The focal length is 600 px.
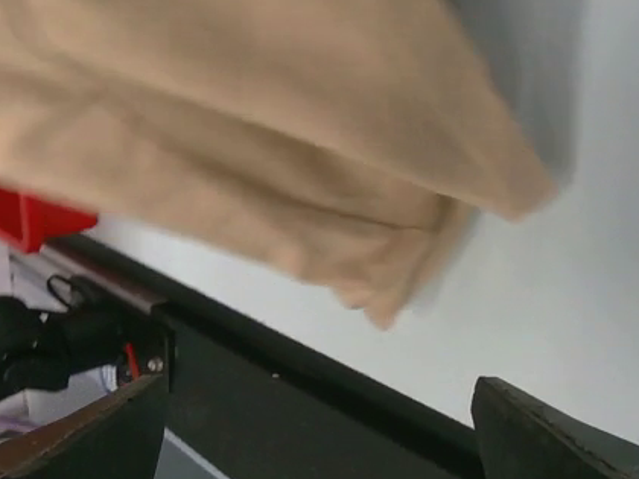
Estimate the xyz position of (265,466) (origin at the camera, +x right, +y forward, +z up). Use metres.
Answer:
(-0.045, 0.481, -0.189)

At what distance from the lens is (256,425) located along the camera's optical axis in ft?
1.57

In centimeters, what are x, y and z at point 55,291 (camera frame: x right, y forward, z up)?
(-29.3, 65.5, -5.8)

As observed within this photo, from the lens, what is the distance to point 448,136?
0.26 metres

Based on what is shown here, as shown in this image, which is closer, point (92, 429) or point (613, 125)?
point (92, 429)

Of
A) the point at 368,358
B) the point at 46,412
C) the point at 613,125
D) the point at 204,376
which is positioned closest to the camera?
the point at 613,125

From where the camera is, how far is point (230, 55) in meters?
0.26

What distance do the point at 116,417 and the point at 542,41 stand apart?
0.24 meters

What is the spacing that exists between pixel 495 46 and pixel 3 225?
1.739 ft

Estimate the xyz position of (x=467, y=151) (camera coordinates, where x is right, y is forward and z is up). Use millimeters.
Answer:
(65, 264, 38)

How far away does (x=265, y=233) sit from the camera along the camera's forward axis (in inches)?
12.55

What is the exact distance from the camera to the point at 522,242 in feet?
0.95

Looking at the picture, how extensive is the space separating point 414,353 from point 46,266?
539 millimetres

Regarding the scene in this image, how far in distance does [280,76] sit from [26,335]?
0.36 meters

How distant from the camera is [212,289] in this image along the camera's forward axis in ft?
1.60

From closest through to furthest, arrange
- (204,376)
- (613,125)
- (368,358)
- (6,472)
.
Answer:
(6,472)
(613,125)
(368,358)
(204,376)

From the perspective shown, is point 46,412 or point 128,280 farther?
point 46,412

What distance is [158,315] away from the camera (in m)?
0.54

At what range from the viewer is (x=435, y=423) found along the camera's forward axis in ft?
1.14

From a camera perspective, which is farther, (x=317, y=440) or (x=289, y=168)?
(x=317, y=440)

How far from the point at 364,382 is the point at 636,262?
0.19 m

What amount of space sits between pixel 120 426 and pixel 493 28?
0.25 m

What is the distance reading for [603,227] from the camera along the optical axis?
26.1 centimetres
